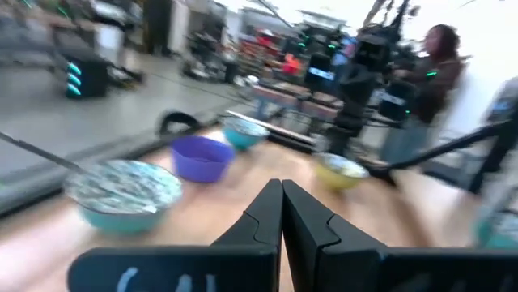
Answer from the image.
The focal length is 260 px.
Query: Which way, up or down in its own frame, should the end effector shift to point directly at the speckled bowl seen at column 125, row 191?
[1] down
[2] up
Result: 1
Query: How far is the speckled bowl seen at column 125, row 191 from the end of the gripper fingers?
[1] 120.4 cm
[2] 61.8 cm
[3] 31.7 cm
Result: 3
